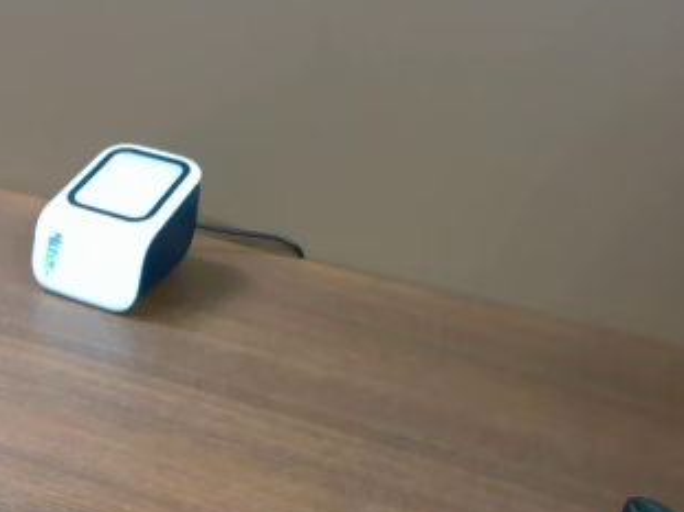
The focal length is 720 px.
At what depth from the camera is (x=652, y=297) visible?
0.62m

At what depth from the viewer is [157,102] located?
0.62 m

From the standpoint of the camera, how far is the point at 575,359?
0.58 m

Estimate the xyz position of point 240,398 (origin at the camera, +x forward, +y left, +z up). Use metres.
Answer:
(0.441, 0.064, -0.089)

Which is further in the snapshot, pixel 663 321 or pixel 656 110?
pixel 663 321

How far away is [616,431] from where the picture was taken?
491 millimetres

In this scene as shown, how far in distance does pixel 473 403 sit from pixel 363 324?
4.41 inches

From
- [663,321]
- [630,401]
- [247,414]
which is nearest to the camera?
[247,414]

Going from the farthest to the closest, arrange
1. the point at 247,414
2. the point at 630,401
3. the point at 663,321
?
the point at 663,321, the point at 630,401, the point at 247,414

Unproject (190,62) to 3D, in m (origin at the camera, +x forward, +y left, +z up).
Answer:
(0.606, 0.131, 0.166)

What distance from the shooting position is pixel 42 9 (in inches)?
23.91

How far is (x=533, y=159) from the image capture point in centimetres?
59.2

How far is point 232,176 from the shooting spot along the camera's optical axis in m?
0.64

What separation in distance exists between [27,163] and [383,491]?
0.48 m

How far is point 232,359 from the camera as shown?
1.578 ft

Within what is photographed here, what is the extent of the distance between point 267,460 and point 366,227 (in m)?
0.29

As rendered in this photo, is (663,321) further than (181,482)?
Yes

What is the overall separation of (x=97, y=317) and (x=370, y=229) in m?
0.26

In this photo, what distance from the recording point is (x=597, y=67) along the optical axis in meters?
0.56

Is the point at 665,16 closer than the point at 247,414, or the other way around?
the point at 247,414

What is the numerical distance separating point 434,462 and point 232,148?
337 mm

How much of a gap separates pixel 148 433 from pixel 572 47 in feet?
1.36

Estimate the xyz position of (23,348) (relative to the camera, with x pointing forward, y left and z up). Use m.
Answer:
(0.443, 0.207, -0.060)
